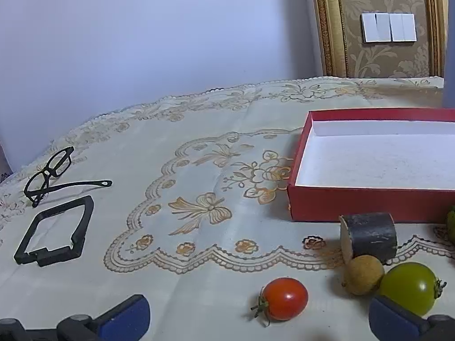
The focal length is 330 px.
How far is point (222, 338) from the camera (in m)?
0.192
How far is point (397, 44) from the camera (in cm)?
83.7
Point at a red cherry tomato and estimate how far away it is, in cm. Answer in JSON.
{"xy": [284, 298], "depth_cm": 19.1}
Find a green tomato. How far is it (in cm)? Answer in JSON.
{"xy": [411, 288], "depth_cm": 16.8}
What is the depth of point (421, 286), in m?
0.167
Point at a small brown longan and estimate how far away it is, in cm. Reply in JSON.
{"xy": [363, 275], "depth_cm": 19.1}
